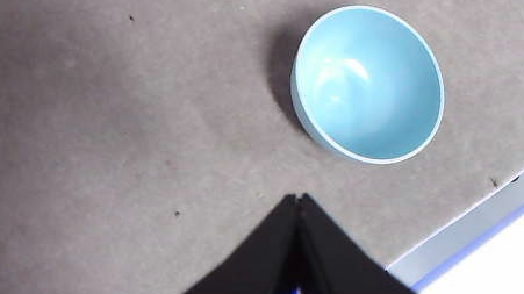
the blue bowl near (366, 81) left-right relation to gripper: Right.
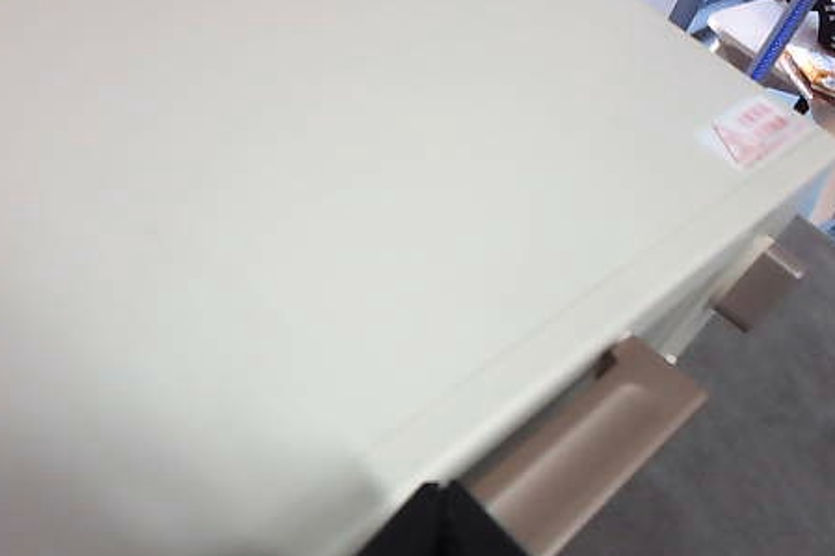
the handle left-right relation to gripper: Right.
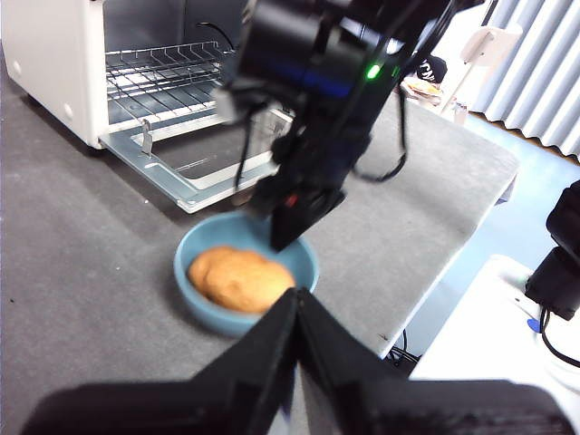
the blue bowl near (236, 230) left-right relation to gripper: Left.
